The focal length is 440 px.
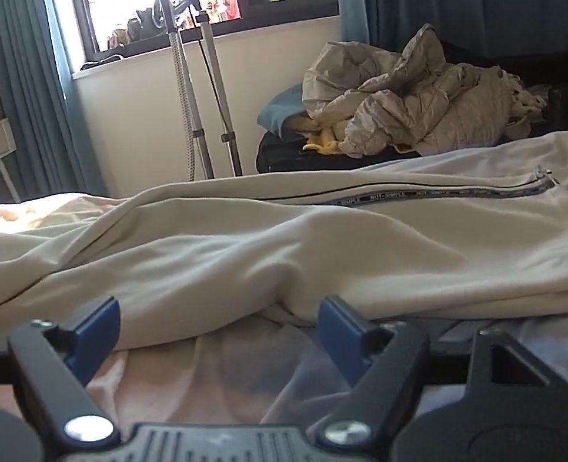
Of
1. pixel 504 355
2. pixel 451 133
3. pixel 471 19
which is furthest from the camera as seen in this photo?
pixel 471 19

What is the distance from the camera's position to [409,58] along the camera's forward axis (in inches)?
47.58

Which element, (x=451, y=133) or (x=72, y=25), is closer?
(x=451, y=133)

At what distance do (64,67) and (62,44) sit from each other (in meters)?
0.106

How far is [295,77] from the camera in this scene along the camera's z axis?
1.673 metres

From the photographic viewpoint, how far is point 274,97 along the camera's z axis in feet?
5.171

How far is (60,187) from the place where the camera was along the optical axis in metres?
1.822

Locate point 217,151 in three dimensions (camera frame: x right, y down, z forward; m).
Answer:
(-0.259, -0.313, 1.696)

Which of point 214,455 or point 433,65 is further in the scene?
point 433,65

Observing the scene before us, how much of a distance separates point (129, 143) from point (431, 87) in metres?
1.277

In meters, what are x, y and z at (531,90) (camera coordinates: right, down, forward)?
(1.008, -0.527, 1.486)

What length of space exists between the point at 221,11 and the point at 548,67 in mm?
1443

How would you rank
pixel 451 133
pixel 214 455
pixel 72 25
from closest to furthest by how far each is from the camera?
pixel 214 455, pixel 451 133, pixel 72 25

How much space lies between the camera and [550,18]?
145.2 cm

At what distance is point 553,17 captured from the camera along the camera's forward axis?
1.449 m

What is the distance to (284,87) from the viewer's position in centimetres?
168.5

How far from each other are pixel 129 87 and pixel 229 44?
1.536 ft

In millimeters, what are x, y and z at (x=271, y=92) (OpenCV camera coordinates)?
(-43, -554, 1698)

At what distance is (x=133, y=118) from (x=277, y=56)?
673 mm

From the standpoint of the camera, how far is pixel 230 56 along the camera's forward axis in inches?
65.66

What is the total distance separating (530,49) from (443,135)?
2.748ft

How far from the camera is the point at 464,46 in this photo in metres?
1.513

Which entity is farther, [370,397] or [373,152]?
[373,152]
